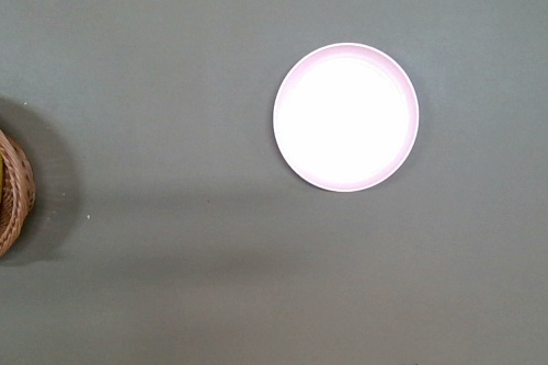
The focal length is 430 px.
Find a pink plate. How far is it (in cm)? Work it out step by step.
Pixel: (345, 109)
Opposite edges: (345, 43), (345, 191)
Size in pixels = 191 - 43 = 148 px
Physical size: about 19.6 cm
Depth = focal length * physical size / size in pixels = 430 * 19.6 / 148 = 56.9 cm
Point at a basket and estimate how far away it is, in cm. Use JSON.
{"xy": [19, 180], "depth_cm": 54.5}
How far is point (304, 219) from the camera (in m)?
0.622
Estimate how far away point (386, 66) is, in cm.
55.8
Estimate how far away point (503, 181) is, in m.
0.606
